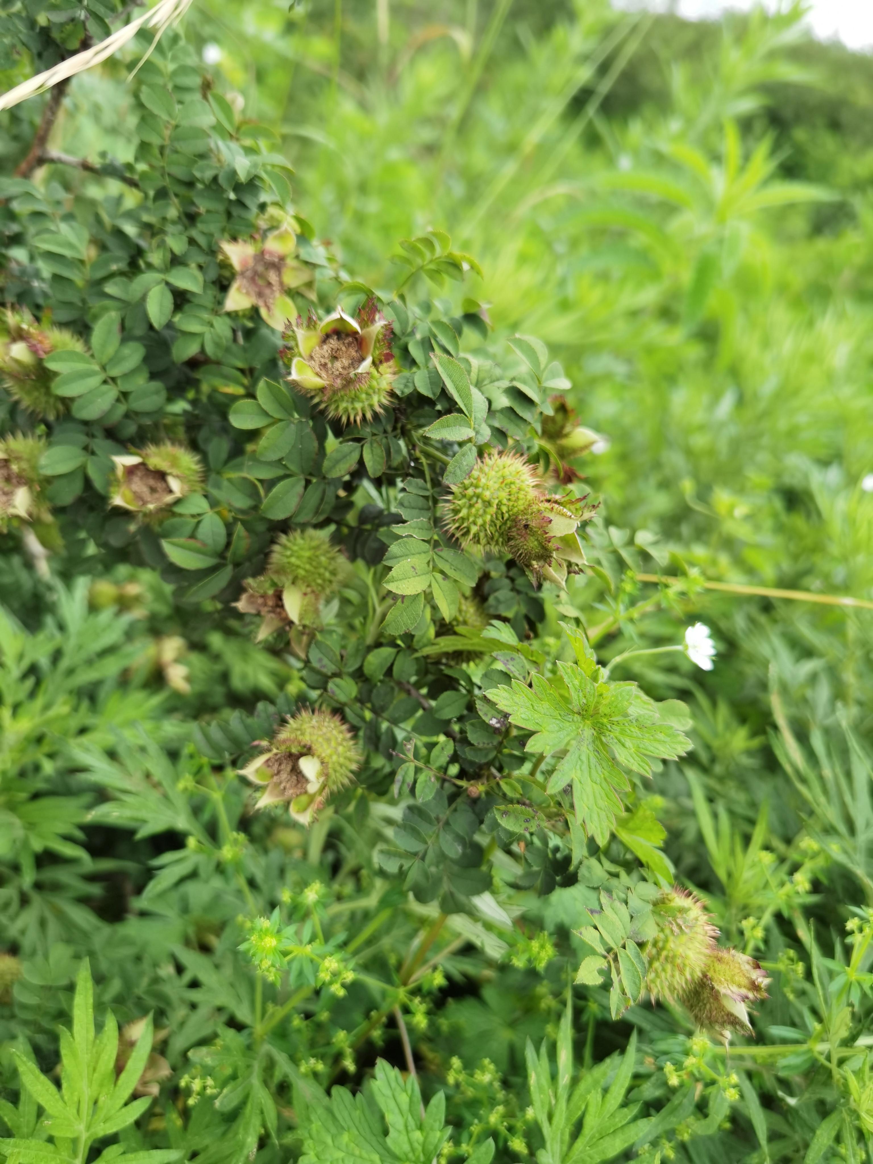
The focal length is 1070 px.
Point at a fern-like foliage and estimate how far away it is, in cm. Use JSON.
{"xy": [591, 732], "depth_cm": 28.4}
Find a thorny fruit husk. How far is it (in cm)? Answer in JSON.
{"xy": [518, 518], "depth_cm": 29.6}
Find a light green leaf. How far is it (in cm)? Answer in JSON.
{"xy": [455, 382], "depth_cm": 29.5}
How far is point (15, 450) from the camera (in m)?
0.329
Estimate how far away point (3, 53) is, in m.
0.331
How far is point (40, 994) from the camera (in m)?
0.338
